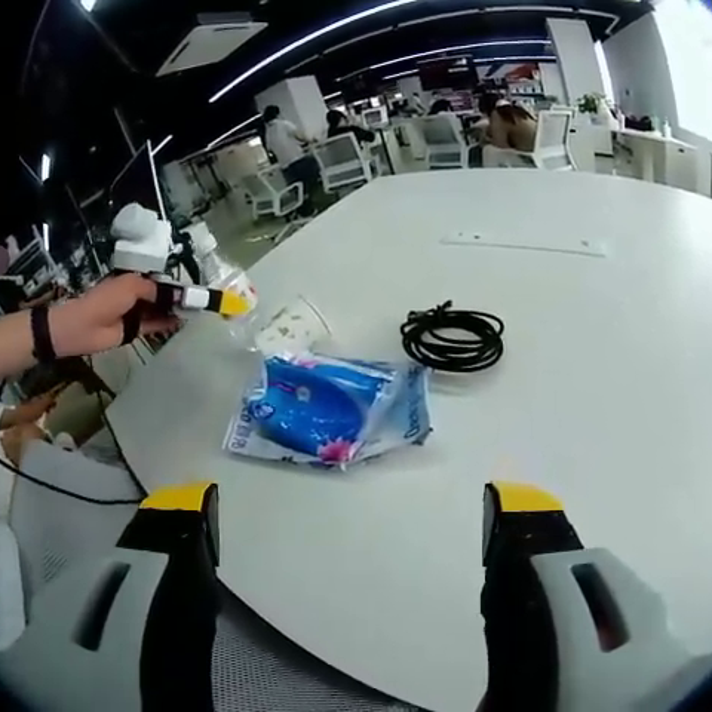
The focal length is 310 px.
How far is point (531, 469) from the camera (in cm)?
19.8
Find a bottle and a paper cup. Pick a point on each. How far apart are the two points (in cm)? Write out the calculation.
Bottle: at (220, 273), depth ≈ 37.6 cm
Paper cup: at (295, 327), depth ≈ 36.1 cm
Offset in the image plane ≈ 12.6 cm
Depth offset = 37.6 - 36.1 = 1.5 cm
Total distance = √(offset in the image plane² + depth offset²) = √(12.6² + 1.5²) = 12.7 cm
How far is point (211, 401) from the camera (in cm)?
38.9
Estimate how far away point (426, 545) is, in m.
0.19
